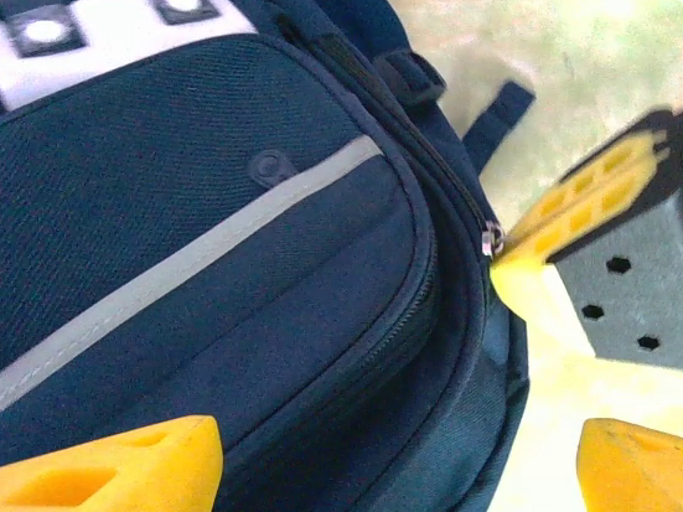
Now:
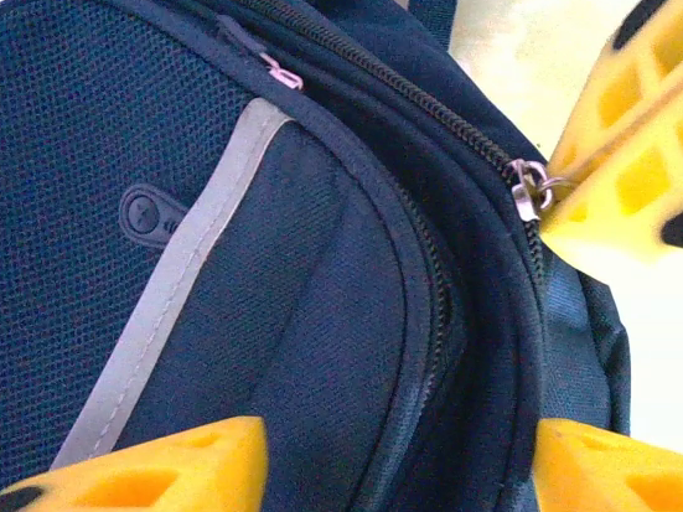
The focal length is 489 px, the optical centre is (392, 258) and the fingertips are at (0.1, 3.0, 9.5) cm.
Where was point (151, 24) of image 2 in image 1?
[316, 76]
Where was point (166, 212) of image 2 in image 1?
[284, 170]
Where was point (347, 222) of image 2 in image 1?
[392, 214]
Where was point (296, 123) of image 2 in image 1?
[385, 157]
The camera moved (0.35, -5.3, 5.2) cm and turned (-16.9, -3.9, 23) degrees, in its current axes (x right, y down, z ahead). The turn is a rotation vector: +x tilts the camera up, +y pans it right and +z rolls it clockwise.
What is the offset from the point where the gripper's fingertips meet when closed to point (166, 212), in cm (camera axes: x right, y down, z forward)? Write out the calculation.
Match in image 1: (284, 170)
Lens distortion: small
Corrected for the turn = (284, 170) rotated by (16.9, 3.9, -23) degrees = (252, 64)
Disparity in y = 64 − 212 = -148 px
Pixels from centre = 64 − 258 = -194 px
Depth = (focal length × move down − pixels from centre × move ahead) ÷ disparity = (489 × (-5.3) − (-194) × 5.2) ÷ (-148) = (-2591.7 − (-1008.8)) ÷ (-148) = -1582.9 ÷ (-148) = 10.7 cm
Right of the camera = (x − centre x) × depth ÷ focal length = (166 − 392) × 10.7 ÷ 489 = -4.9 cm
Down from the camera = (y − centre y) × depth ÷ focal length = (212 − 258) × 10.7 ÷ 489 = -1.0 cm
From the fingertips = (right, down, depth) − fingertips = (-4.9, -1.0, 10.7) − (0.1, 3.0, 9.5) = (-5.0, -4.0, 1.2) cm
Between the fingers? no
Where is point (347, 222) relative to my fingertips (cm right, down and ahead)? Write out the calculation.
Match in image 1: (392, 214)
Lens distortion: small
Corrected for the turn = (392, 214) rotated by (16.9, 3.9, -23) degrees = (377, 61)
Disparity in y = 61 − 222 = -161 px
Pixels from centre = 61 − 258 = -197 px
Depth = (focal length × move down − pixels from centre × move ahead) ÷ disparity = (489 × (-5.3) − (-197) × 5.2) ÷ (-161) = (-2591.7 − (-1024.4)) ÷ (-161) = -1567.3 ÷ (-161) = 9.7 cm
Right of the camera = (x − centre x) × depth ÷ focal length = (347 − 392) × 9.7 ÷ 489 = -0.9 cm
Down from the camera = (y − centre y) × depth ÷ focal length = (222 − 258) × 9.7 ÷ 489 = -0.7 cm
From the fingertips = (right, down, depth) − fingertips = (-0.9, -0.7, 9.7) − (0.1, 3.0, 9.5) = (-1.0, -3.7, 0.2) cm
Between the fingers? no
